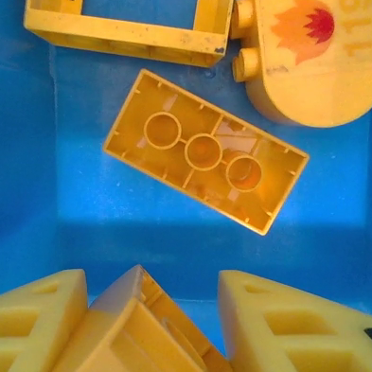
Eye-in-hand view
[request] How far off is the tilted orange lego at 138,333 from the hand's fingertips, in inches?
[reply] 1.3 in.
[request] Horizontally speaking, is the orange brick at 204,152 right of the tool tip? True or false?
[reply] True.
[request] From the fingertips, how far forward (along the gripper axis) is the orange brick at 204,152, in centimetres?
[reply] 4.5 cm.
